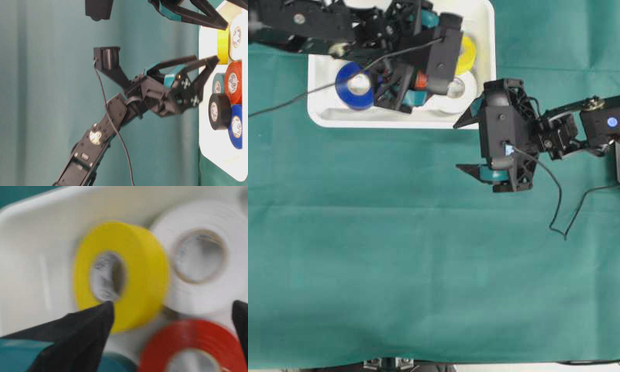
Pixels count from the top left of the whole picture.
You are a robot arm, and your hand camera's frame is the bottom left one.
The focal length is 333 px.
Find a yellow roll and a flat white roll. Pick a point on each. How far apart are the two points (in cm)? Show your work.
Yellow roll: pixel (136, 272), depth: about 19.0 cm
Flat white roll: pixel (219, 272), depth: about 19.6 cm
Offset in the image plane: about 4.9 cm
Depth offset = 19.6 - 19.0 = 0.6 cm
Total distance = sqrt(offset in the image plane^2 + depth offset^2) = sqrt(4.9^2 + 0.6^2) = 4.9 cm
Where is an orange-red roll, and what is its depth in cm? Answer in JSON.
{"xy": [196, 369], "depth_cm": 22.0}
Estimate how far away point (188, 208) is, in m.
0.20
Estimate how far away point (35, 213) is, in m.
0.22
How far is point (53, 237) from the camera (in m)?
0.25
